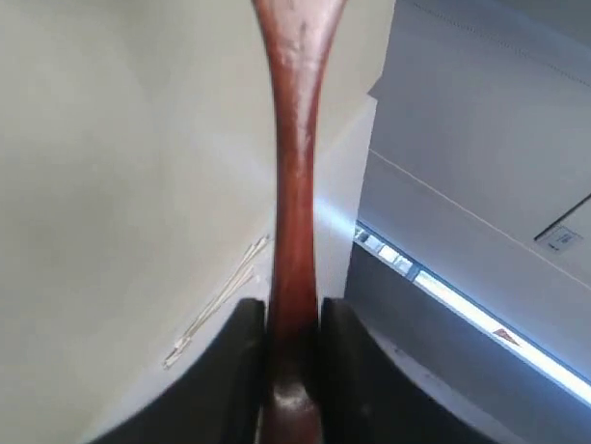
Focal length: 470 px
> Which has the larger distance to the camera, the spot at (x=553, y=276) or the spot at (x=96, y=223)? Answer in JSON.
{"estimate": "spot at (x=553, y=276)"}
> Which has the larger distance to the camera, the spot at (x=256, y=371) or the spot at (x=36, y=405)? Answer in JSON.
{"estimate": "spot at (x=36, y=405)"}
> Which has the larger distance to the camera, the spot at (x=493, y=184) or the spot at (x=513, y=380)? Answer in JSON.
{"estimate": "spot at (x=513, y=380)"}
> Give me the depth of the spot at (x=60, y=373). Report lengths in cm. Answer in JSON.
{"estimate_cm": 35.3}
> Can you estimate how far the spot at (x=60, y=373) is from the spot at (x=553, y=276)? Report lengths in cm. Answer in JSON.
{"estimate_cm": 144.3}
